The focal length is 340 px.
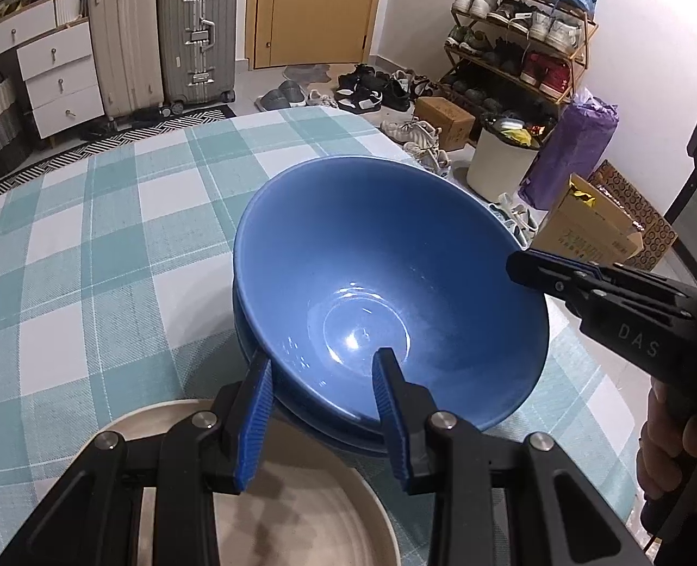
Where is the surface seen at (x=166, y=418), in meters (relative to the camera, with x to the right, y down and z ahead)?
(-0.116, 0.091, 0.180)

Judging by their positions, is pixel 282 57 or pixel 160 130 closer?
pixel 160 130

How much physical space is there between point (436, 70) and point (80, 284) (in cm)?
254.5

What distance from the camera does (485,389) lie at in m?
0.18

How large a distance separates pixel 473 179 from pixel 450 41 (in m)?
0.91

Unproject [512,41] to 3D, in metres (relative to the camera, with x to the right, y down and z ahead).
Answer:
(0.966, -1.326, 1.334)

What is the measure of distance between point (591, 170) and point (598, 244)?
64.1 cm

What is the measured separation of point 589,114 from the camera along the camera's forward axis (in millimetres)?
1055

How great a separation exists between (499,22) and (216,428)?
1.97m

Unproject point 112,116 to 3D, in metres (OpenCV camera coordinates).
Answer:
(-1.253, -0.886, 1.287)

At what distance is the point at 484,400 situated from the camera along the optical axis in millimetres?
169

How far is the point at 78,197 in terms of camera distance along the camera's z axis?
35.1 centimetres

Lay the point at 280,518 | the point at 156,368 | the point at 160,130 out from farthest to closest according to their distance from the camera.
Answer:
the point at 160,130, the point at 156,368, the point at 280,518

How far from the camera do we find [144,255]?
0.32 m

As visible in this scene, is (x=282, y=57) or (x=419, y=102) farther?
(x=282, y=57)

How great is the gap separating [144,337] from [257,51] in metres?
2.54

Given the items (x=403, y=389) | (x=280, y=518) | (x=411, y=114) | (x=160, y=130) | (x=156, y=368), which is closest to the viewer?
(x=403, y=389)

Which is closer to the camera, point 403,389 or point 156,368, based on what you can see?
point 403,389

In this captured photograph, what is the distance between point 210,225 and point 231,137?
0.698 ft

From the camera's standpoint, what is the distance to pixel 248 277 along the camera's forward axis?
157 mm

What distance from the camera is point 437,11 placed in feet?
5.74

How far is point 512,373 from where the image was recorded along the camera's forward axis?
0.18 m

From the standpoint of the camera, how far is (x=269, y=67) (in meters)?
2.18
